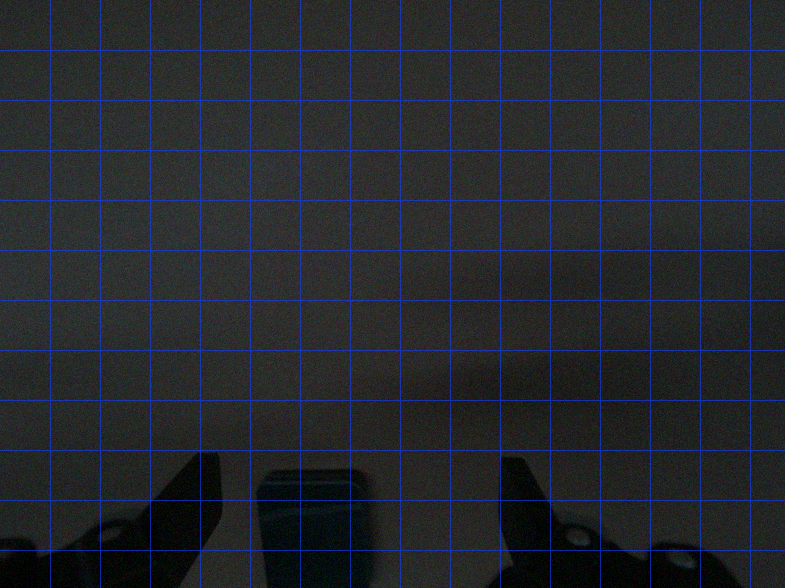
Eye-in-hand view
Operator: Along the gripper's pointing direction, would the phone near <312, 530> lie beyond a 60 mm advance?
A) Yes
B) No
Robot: A)
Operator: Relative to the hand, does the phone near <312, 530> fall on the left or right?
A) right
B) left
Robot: B)
